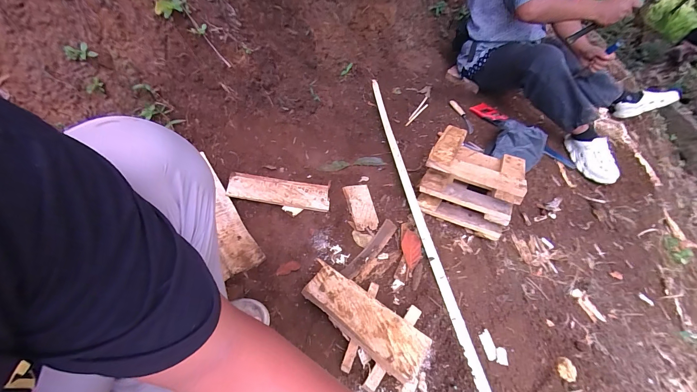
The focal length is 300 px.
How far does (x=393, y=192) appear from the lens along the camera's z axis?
947mm

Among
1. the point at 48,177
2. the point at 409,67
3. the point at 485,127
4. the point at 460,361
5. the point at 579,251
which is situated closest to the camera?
the point at 48,177

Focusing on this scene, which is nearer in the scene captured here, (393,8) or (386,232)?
(386,232)

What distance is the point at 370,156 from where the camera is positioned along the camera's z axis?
1.03 m

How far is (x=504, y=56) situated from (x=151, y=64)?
124.7 centimetres

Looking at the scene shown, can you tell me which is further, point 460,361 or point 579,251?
point 579,251

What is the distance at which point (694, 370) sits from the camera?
950mm

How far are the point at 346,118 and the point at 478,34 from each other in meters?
0.67

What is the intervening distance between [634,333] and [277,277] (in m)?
0.95

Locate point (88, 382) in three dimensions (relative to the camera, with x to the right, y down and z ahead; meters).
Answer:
(-0.300, 0.215, 0.347)

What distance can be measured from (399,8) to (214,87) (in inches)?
35.20

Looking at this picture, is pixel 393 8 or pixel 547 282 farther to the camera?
pixel 393 8

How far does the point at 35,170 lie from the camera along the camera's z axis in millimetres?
169

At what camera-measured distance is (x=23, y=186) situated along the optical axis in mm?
162

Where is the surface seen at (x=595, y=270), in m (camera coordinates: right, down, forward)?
(0.691, 0.208, 0.841)

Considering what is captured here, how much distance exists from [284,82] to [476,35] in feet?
2.69

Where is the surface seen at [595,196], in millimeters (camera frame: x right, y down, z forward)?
(892, 1, 1084)

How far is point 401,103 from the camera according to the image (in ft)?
4.10

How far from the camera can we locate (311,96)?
3.530ft

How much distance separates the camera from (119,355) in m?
0.23

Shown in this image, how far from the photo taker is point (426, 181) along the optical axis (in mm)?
816

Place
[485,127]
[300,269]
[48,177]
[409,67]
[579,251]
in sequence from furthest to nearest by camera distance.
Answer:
[409,67] > [485,127] > [579,251] > [300,269] > [48,177]

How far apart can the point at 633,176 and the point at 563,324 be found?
90.8cm
